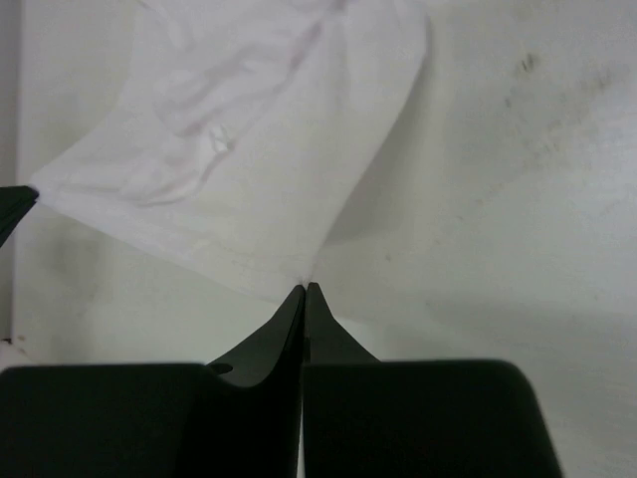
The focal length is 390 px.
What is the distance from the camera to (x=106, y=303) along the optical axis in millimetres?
424

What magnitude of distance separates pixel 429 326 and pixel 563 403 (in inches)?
2.65

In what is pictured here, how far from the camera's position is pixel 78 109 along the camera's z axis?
47.9 cm

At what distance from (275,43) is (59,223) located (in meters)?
0.404

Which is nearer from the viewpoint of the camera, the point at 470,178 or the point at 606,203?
the point at 606,203

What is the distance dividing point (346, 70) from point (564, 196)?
0.473 feet

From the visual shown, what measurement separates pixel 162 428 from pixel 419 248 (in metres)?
0.194

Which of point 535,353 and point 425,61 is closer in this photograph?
point 535,353

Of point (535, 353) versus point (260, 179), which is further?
point (260, 179)

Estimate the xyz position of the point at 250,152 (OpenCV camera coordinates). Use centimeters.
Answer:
(-5.2, -6.7, 29.1)

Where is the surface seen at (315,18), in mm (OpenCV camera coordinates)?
(-3, -149, 258)

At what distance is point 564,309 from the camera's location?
0.171m

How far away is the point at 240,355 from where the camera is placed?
0.084 meters

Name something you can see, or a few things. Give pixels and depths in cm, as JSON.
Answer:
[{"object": "white garment", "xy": [250, 139], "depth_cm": 29.2}]

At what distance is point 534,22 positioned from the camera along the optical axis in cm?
18.0

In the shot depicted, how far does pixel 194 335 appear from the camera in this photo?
12.92 inches

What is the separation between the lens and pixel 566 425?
0.170m

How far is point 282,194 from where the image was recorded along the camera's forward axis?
0.271 meters
